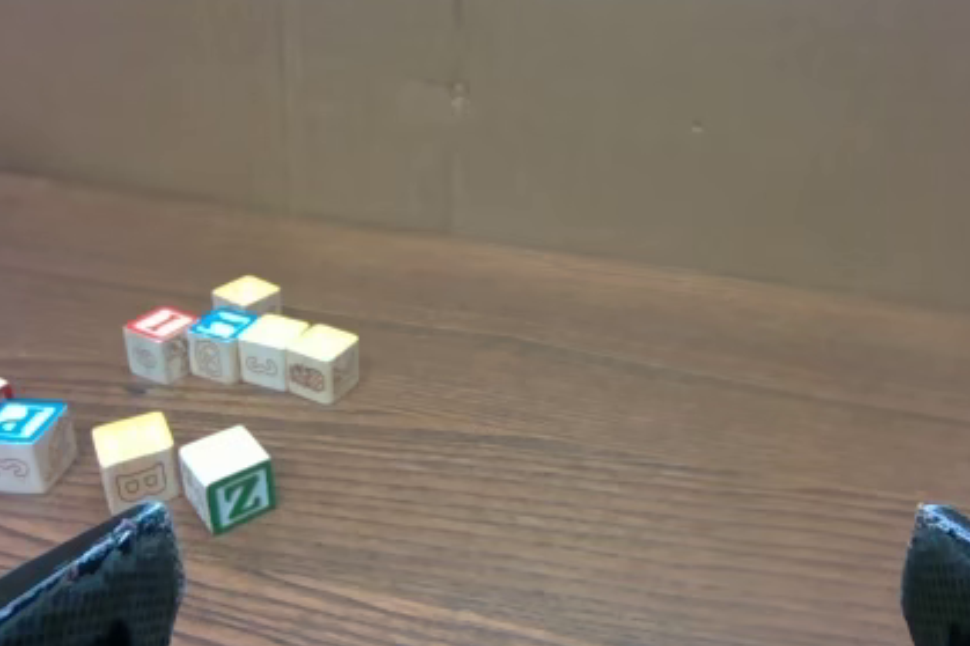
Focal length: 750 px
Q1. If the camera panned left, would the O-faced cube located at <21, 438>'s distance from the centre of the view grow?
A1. no

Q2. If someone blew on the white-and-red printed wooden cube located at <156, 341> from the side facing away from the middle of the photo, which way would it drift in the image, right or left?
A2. right

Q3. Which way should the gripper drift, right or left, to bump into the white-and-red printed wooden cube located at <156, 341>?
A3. left

